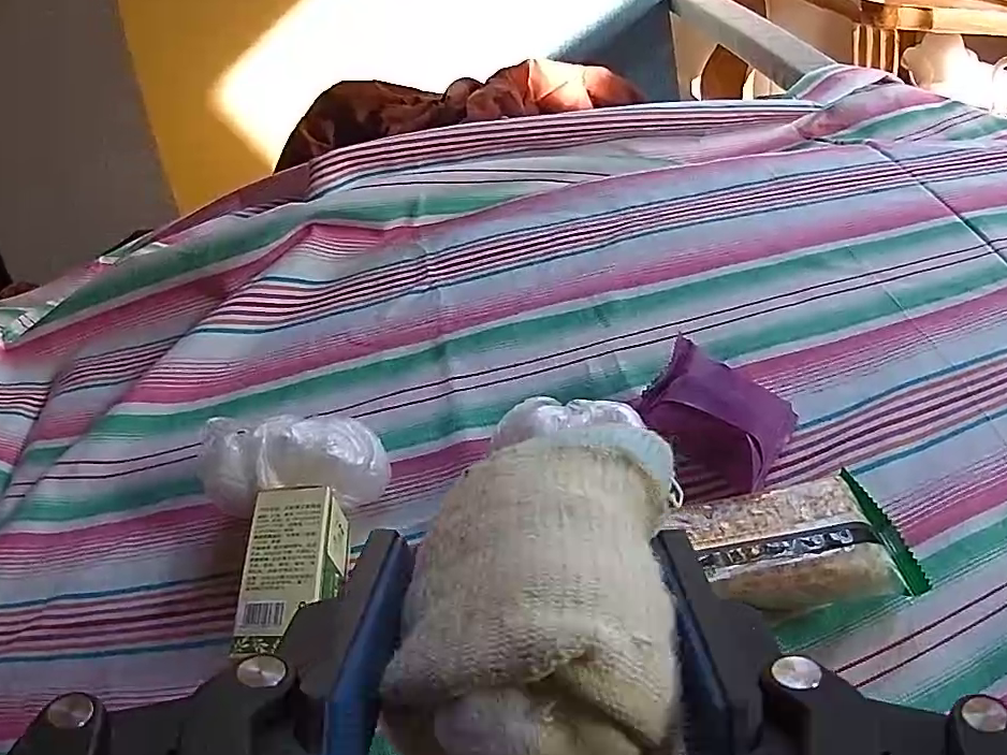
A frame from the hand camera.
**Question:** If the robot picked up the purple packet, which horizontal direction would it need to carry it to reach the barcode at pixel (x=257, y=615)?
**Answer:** Left

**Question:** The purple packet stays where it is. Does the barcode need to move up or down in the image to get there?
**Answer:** Up

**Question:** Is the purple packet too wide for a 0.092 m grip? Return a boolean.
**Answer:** False

